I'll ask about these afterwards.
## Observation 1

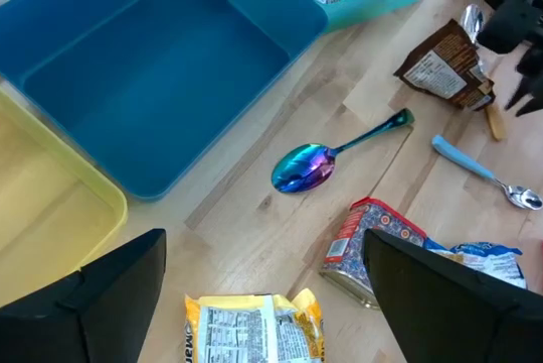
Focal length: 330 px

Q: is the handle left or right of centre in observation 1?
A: right
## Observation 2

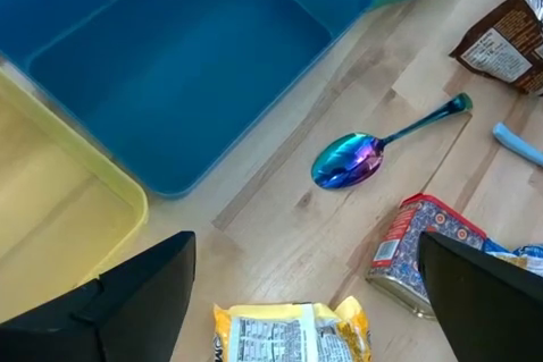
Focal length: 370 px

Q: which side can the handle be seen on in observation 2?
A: right
